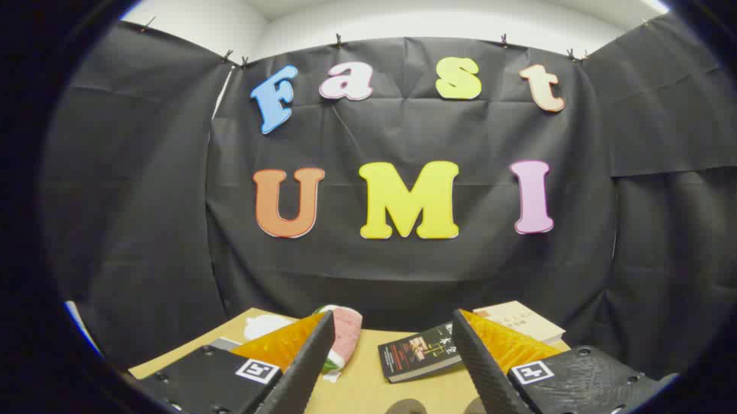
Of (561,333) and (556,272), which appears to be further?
(556,272)

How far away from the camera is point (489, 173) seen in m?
0.786

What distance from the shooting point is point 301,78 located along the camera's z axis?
3.160 ft

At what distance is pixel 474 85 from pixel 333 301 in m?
1.122

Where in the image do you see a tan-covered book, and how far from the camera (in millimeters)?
(522,319), 492 millimeters

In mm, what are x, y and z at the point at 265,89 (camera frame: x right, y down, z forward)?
(-538, -655, 1001)

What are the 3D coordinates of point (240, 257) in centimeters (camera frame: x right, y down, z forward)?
(-56.9, 25.1, 94.3)

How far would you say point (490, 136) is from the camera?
2.579ft

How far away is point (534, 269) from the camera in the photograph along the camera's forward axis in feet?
2.399

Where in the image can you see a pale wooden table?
[359, 412]

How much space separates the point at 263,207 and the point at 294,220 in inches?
6.49

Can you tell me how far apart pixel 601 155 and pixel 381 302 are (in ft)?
3.791

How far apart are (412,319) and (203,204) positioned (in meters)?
1.079

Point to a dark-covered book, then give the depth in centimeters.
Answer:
(418, 353), 50.2 centimeters

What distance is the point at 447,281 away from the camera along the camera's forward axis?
792 mm

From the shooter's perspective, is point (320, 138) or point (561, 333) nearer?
point (561, 333)

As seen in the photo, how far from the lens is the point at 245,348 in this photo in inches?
3.56

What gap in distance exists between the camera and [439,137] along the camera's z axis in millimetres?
819

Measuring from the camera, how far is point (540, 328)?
418mm

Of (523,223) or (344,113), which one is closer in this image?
(523,223)
